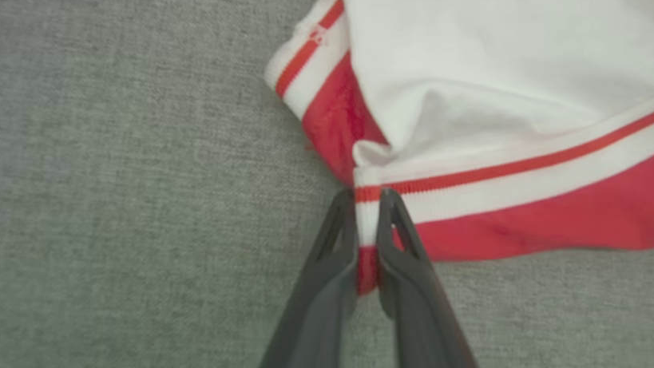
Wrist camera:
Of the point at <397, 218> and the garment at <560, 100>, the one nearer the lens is the point at <397, 218>.
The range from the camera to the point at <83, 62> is 11 centimetres.
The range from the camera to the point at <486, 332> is 11 centimetres.
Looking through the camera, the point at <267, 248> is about 11 centimetres away.
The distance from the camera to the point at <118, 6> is 11 centimetres.
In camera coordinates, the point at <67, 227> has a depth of 10 centimetres.
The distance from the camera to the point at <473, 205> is 12 centimetres.
